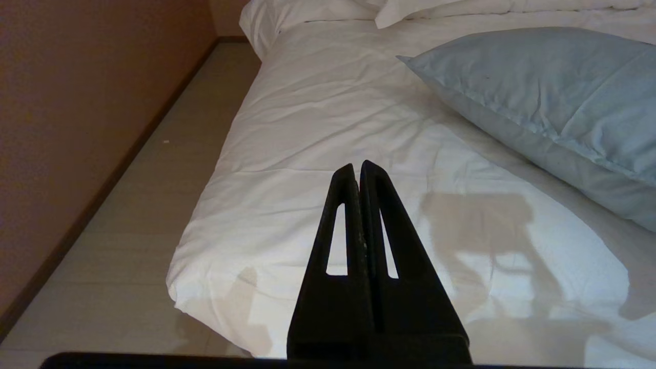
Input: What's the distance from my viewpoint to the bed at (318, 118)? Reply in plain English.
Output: The distance from the camera to the bed at (318, 118) is 61.1 cm.
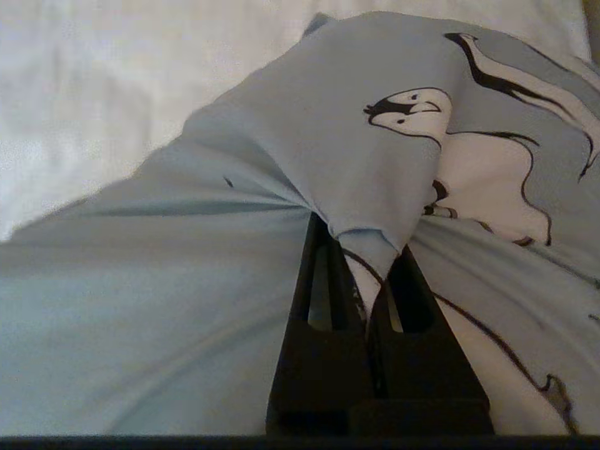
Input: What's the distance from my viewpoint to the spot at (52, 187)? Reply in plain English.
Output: The distance from the camera to the spot at (52, 187) is 49.0 cm.
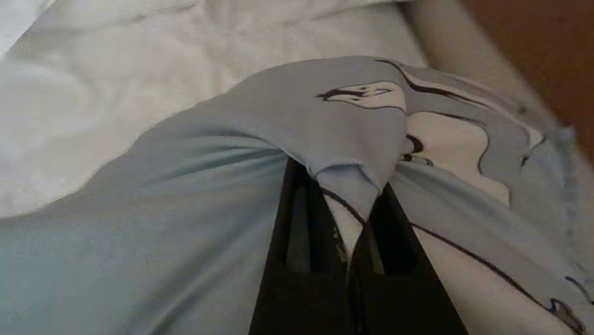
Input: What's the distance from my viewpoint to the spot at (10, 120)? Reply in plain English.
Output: The distance from the camera to the spot at (10, 120) is 68.8 cm.
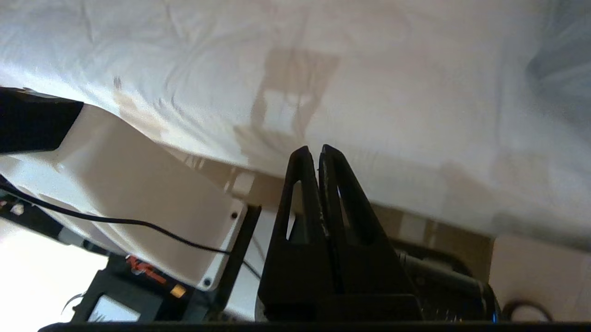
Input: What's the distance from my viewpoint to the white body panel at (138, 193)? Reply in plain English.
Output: The distance from the camera to the white body panel at (138, 193) is 28.2 cm.
